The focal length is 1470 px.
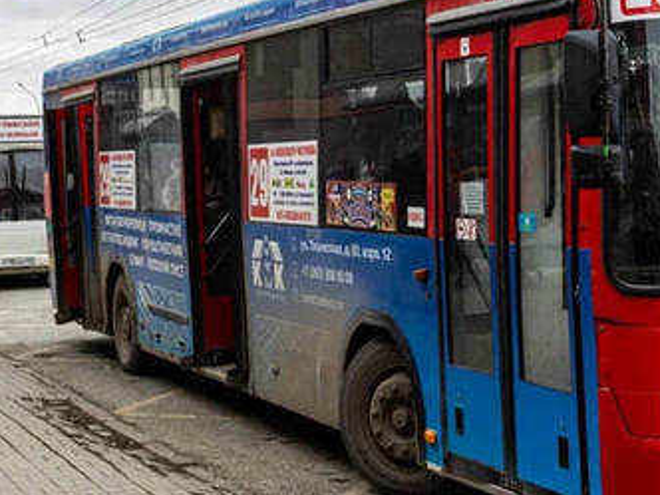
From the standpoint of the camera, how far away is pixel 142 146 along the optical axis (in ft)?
40.9

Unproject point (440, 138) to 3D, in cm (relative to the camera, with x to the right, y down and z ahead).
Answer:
(55, -54, 728)

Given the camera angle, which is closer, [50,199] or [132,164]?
[132,164]

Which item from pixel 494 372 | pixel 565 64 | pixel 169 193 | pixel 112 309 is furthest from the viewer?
pixel 112 309

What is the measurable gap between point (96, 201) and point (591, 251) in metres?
8.85

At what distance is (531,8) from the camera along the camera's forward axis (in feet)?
21.2

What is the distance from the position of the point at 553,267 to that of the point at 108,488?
10.9 ft

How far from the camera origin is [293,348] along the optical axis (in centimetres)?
950

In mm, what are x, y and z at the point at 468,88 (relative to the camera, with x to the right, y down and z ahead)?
(663, -764, 7016)

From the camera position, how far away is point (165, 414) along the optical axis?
11623 millimetres

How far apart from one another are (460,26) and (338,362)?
2.48 metres

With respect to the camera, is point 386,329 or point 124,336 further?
point 124,336

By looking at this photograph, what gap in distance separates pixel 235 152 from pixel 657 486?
5.20 metres

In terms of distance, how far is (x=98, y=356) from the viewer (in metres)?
15.3

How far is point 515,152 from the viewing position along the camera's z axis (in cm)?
660

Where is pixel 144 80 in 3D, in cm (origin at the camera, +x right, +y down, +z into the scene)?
(-154, -139, 1238)

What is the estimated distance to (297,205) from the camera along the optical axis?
926 cm

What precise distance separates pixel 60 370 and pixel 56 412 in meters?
2.89

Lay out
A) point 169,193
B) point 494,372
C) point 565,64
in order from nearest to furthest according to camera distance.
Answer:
1. point 565,64
2. point 494,372
3. point 169,193

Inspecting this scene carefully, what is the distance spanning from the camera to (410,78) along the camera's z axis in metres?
7.65

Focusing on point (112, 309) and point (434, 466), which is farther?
point (112, 309)

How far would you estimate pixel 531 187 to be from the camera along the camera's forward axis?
6.47 m

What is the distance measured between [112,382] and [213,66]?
3.96m
